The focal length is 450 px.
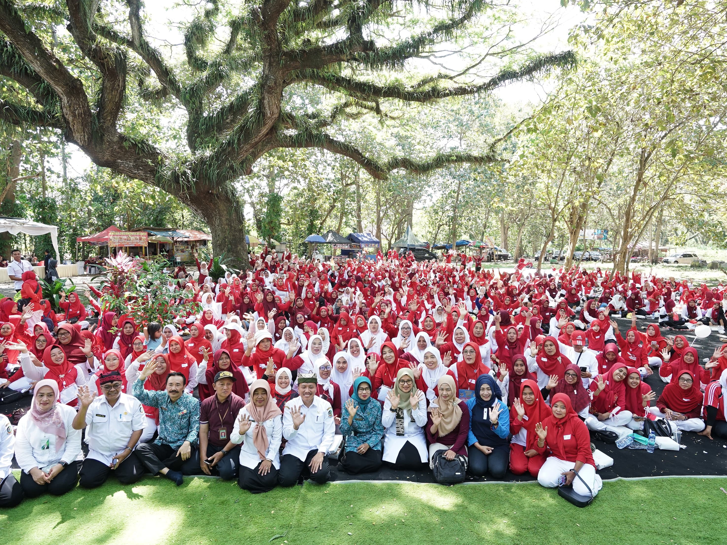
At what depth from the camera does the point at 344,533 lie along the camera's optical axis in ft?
11.1

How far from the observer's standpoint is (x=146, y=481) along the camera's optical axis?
411 centimetres

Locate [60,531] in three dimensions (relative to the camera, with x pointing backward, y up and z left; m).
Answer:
(-3.43, -1.96, 2.29)

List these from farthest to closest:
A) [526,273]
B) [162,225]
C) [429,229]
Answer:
1. [429,229]
2. [162,225]
3. [526,273]

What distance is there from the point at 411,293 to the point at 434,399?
5.66 m

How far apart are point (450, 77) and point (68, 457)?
38.5 feet

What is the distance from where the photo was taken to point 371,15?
9.05 meters

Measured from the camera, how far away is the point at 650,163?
1476 centimetres

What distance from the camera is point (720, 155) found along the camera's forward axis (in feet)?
46.2

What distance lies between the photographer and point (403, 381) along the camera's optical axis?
4.36 meters

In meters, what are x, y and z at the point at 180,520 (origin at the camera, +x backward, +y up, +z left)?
(-3.56, -1.96, 1.44)

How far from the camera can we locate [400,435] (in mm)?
4480

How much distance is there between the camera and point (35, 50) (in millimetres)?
8901

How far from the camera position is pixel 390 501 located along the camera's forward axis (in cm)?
380

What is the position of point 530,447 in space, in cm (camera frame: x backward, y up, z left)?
(-421, -167, -160)

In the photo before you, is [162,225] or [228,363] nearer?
[228,363]

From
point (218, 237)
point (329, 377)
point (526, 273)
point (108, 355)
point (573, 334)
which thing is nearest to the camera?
point (108, 355)

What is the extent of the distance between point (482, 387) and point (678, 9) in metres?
8.15

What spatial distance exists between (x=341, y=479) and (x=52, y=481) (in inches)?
97.8

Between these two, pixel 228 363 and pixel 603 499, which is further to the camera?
pixel 228 363

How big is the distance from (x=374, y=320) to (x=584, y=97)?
218 inches

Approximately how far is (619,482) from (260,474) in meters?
3.24

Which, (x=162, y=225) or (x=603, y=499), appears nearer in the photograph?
(x=603, y=499)
